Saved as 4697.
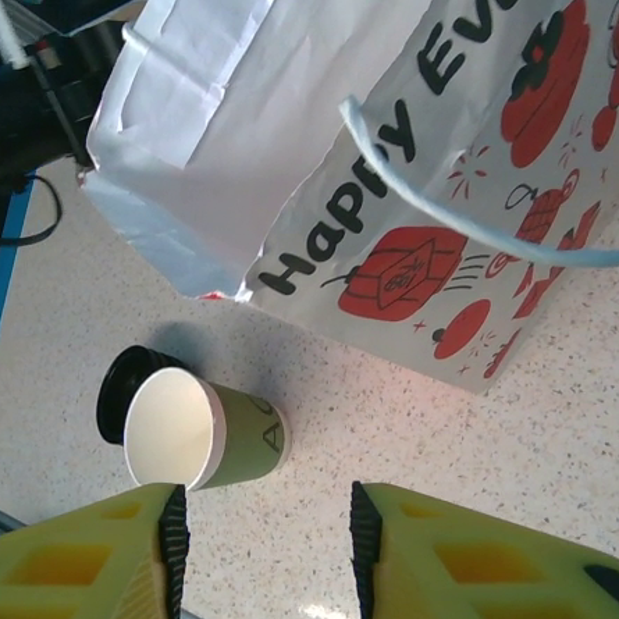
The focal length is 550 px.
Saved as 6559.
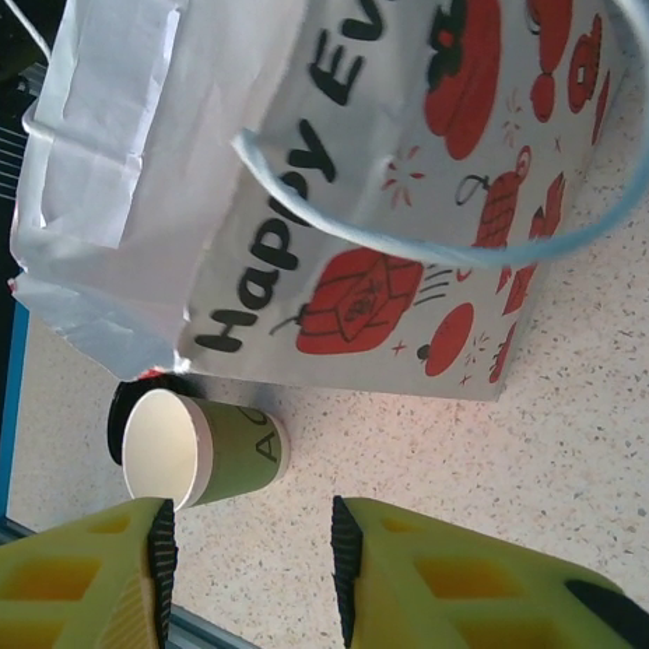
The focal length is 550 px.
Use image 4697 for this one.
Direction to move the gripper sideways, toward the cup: left.
